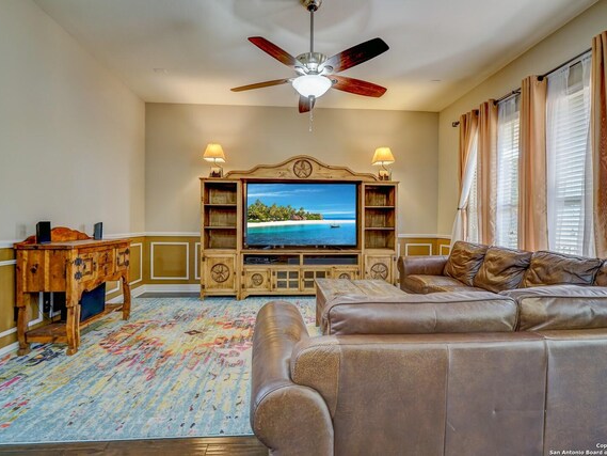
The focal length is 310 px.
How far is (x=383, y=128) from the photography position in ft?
17.2

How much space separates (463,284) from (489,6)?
2.57 metres

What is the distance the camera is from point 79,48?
331 centimetres

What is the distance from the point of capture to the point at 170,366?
2.41 metres

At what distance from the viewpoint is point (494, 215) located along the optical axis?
3.77 meters

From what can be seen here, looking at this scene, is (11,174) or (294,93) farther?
(294,93)

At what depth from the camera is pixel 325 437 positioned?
3.03 feet

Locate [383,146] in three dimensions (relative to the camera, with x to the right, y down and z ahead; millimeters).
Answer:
(1330, -1350, 5258)

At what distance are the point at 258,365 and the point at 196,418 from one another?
1.05 meters

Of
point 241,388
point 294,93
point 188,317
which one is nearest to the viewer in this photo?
point 241,388

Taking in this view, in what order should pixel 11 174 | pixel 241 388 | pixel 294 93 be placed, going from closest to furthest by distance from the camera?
pixel 241 388, pixel 11 174, pixel 294 93

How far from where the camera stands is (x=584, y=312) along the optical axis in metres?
1.17

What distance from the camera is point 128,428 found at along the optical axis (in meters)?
1.69

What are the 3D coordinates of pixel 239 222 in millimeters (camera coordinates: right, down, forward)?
(-924, -78, 4532)

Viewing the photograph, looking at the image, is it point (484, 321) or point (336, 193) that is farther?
point (336, 193)

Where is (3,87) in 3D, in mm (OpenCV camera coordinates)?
(-2354, -1106, 2444)

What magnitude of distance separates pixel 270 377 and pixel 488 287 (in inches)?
112

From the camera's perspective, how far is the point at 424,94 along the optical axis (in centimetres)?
458

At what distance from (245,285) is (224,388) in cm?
247

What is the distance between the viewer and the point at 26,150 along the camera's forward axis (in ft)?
8.75

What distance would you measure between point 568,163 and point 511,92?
44.8 inches

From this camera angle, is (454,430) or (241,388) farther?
(241,388)

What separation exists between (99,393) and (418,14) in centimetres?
386
